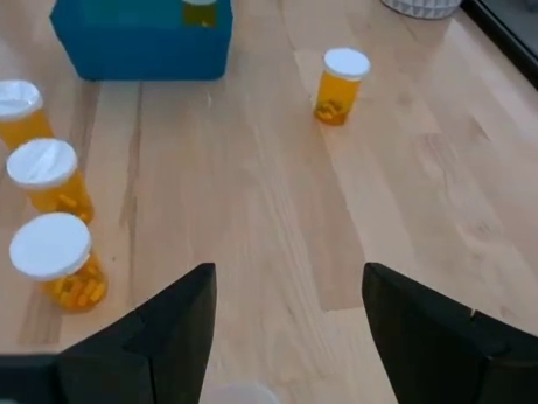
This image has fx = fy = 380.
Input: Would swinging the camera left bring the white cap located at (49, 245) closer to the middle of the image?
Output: Yes
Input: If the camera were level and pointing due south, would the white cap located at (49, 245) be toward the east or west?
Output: East
